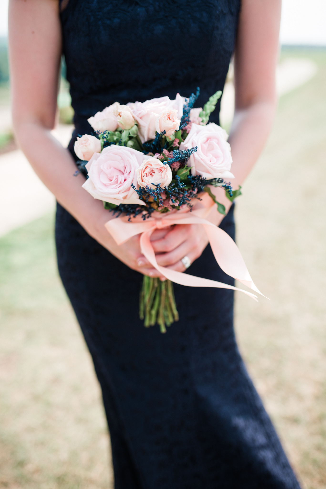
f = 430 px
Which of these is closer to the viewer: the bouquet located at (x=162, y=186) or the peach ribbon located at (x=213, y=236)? The bouquet.
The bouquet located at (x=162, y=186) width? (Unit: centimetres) Roughly 19.1 centimetres.
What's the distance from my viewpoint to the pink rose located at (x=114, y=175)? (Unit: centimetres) Roughly 56.0 centimetres.
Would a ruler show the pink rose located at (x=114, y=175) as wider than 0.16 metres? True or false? False.
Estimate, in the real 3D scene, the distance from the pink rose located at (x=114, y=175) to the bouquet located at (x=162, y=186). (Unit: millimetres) Roughly 64 millimetres.
